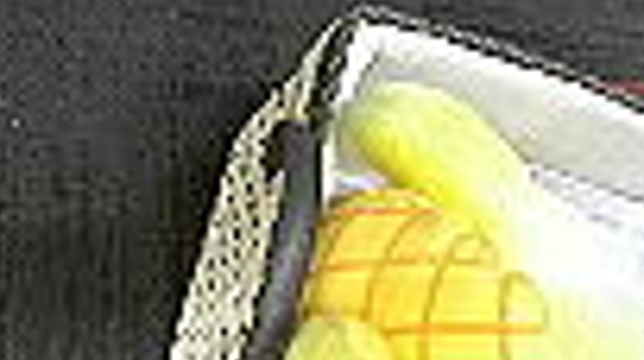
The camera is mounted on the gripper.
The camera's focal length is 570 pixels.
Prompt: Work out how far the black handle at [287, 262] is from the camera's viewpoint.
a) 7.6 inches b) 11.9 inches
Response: a

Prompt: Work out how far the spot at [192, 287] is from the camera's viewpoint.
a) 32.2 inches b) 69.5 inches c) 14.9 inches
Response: c

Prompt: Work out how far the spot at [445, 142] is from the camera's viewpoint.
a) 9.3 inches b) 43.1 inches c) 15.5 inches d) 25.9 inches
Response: a

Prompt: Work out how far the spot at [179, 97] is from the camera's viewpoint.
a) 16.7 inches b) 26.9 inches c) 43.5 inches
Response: a

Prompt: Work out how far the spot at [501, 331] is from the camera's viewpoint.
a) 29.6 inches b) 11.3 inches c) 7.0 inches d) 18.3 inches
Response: c

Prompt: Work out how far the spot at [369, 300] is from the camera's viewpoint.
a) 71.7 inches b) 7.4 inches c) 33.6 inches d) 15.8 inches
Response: b

